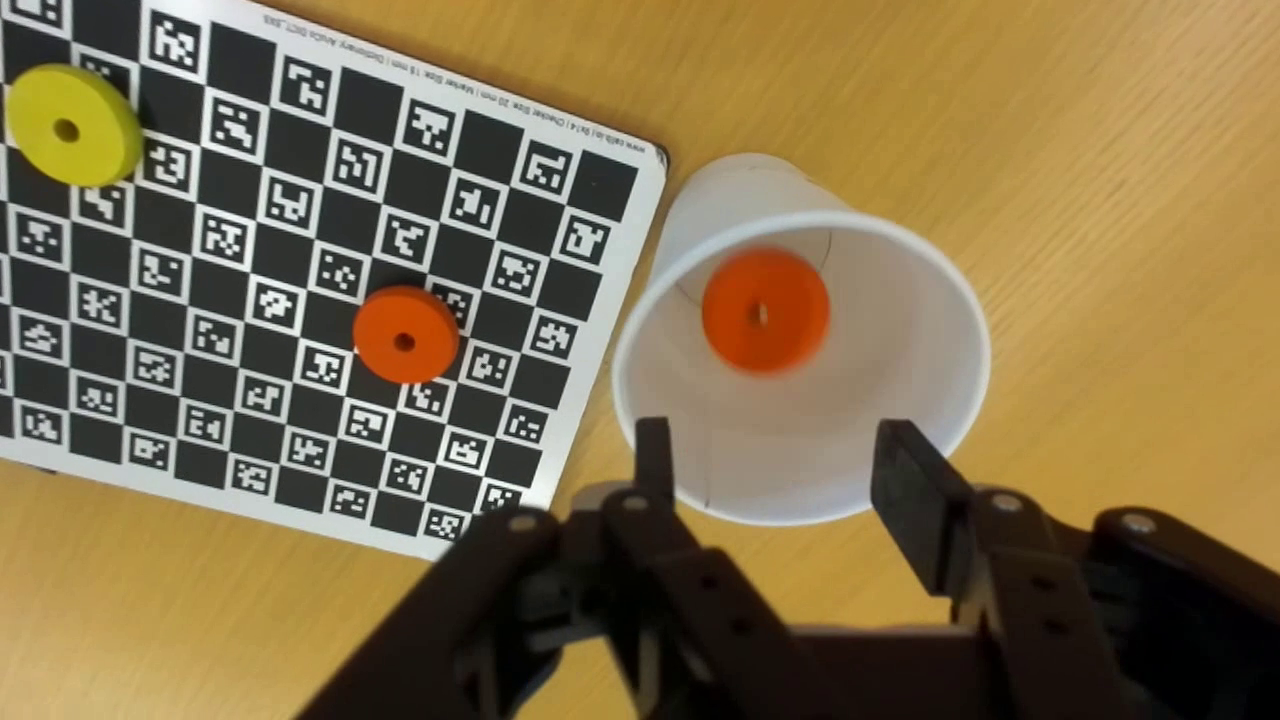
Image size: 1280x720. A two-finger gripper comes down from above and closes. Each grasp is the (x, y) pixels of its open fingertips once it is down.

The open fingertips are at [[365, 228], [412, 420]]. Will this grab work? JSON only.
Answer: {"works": true}

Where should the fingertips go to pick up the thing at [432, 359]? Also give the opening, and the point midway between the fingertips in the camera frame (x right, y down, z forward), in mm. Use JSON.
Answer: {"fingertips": [[337, 284], [480, 371]], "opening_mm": 59, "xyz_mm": [-85, -13, 269]}

